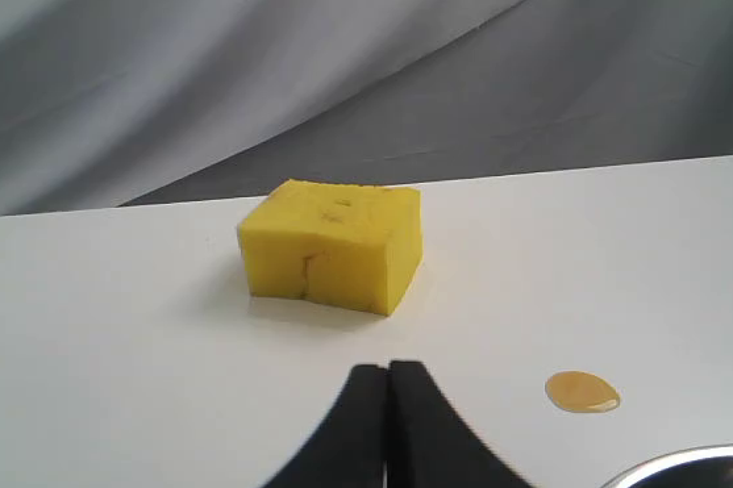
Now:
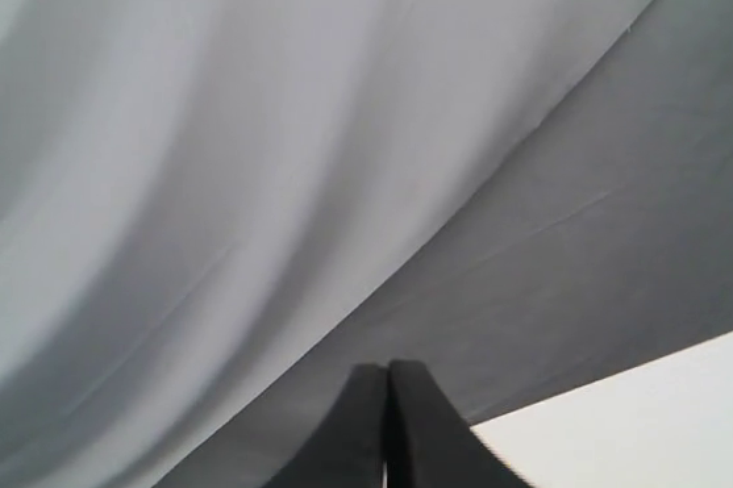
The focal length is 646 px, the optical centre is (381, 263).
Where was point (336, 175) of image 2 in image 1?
[229, 45]
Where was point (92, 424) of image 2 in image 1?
out of view
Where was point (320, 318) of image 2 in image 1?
[172, 169]
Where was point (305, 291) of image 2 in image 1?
[168, 139]
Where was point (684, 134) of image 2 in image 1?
[493, 124]
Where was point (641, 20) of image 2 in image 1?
[487, 24]
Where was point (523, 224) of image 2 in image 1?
[361, 150]
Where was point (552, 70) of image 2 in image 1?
[417, 33]
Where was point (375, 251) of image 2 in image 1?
[239, 126]
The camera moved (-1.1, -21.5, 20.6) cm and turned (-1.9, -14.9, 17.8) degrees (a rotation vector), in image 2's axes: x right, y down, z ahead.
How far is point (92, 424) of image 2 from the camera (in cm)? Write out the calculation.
Same point in image 1: out of view, so can't triangulate
Depth ≈ 106.2 cm
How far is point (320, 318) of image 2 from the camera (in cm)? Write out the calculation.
Same point in image 1: (172, 169)
Lens distortion: small
Corrected for the turn = (172, 169) rotated by (1.9, 14.9, -17.8) degrees = (323, 193)
Parallax in y = 193 - 318 = -125 px
Pixels from centre = 193 - 263 = -70 px
Depth = (focal length × move down - pixels from centre × move ahead) / parallax = (646 × (-21.5) - (-70) × 20.6) / (-125) = (-13889 - (-1442)) / (-125) = -12447 / (-125) = 99.6 cm
